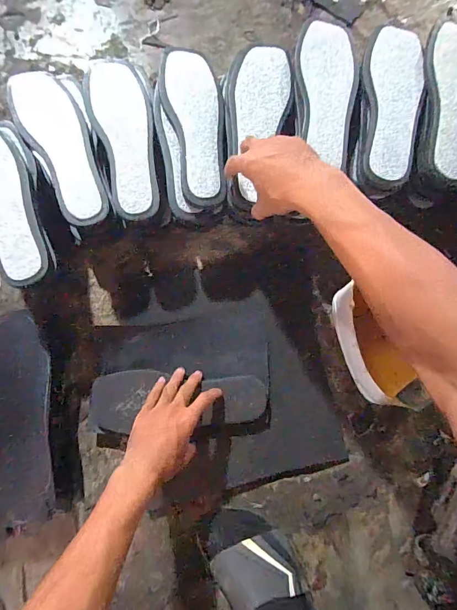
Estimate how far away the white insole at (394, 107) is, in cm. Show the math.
Opposite edges: (404, 29), (379, 186)
True span ≈ 22.5 cm
Span in pixels = √((404 - 379)² + (186 - 29)²) = 159 px
Focal length ≈ 360 px
Depth = focal length × true span / span in pixels = 360 × 22.5 / 159 = 50.9 cm
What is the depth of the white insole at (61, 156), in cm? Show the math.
Opposite edges: (22, 73), (101, 221)
True span ≈ 23.8 cm
Span in pixels = √((101 - 22)² + (221 - 73)²) = 168 px
Depth = focal length × true span / span in pixels = 360 × 23.8 / 168 = 51.0 cm
